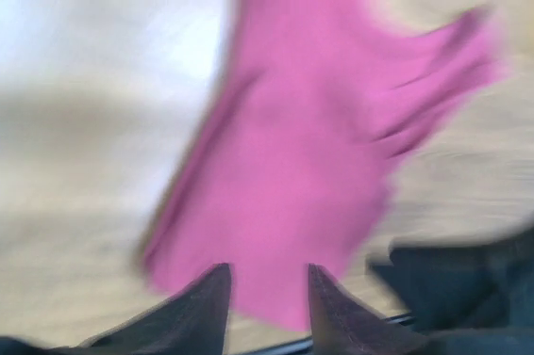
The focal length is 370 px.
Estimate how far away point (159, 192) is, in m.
0.243
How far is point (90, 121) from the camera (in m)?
0.208
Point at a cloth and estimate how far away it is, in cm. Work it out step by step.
Position in the image: (331, 96)
Endpoints: (262, 319), (375, 23)
Size in pixels = √((375 − 262)² + (319 − 23)²) = 317 px
Real size ≈ 26.3 cm
Depth = focal length × real size / size in pixels = 370 × 26.3 / 317 = 30.7 cm
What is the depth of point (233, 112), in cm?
25.1
